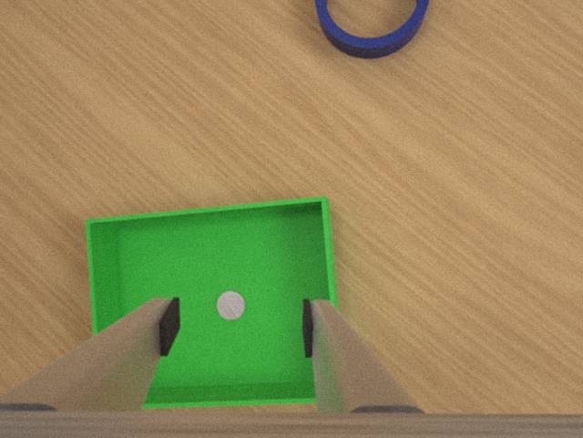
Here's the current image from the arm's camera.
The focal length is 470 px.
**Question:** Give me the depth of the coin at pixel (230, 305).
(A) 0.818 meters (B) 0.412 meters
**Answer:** (B)

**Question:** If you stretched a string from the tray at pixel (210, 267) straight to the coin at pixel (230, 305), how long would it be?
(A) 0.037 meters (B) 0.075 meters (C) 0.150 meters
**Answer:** (A)

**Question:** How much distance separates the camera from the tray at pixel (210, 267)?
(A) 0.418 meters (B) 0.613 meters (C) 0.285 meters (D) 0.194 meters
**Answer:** (A)

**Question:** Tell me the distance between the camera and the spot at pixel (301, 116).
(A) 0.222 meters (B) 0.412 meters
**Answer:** (B)

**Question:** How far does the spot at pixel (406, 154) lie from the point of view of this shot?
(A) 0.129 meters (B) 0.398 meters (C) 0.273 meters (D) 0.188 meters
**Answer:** (B)

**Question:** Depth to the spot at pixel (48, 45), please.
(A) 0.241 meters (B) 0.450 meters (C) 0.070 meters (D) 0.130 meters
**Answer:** (B)

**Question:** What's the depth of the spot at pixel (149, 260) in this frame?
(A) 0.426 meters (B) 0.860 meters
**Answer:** (A)

